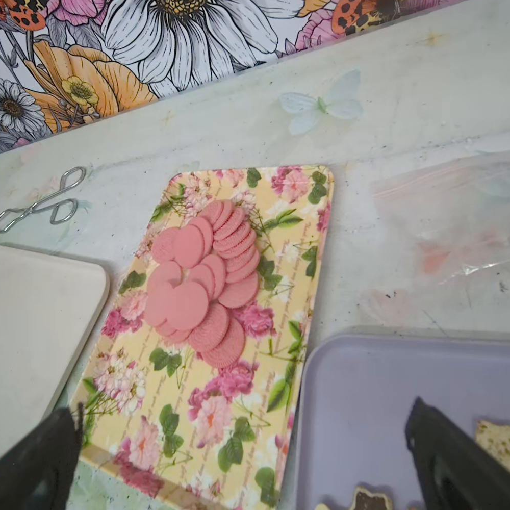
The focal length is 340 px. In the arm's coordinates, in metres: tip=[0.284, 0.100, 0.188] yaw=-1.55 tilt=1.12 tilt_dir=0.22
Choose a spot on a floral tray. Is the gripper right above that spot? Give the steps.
Floral tray: at (187, 427)
Where the gripper would land: (349, 460)
Error right in the picture: about -0.126 m
Error up in the picture: about 0.024 m
Picture right, in the arm's axes = (cos(yaw), sin(yaw)) = (cos(-1.55), sin(-1.55)) = (0.021, -1.000)
Picture up, in the arm's axes = (-sin(yaw), cos(yaw)) = (1.000, 0.021)
Move = error right * picture right + error up * picture up = -0.126 * (0.021, -1.000) + 0.024 * (1.000, 0.021) = (0.021, 0.127) m
Target = tip + move = (0.284, 0.100) + (0.021, 0.127) = (0.305, 0.227) m
Distance to move = sqrt(0.021^2 + 0.127^2) = 0.129 m
Lined up (within 0.02 m)? 0.129 >= 0.02, so no
